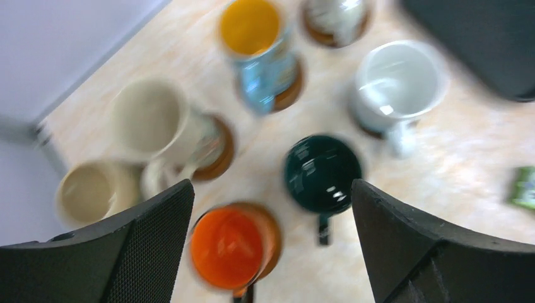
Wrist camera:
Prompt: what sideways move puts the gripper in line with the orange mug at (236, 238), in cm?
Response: left by 4.8 cm

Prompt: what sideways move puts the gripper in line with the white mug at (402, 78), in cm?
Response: right by 17.0 cm

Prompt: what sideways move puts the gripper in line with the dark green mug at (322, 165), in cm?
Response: right by 5.6 cm

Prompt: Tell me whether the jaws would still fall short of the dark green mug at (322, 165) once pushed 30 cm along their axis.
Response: no

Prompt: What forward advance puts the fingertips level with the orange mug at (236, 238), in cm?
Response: 6.8 cm

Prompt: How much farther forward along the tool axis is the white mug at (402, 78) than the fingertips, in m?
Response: 0.220 m

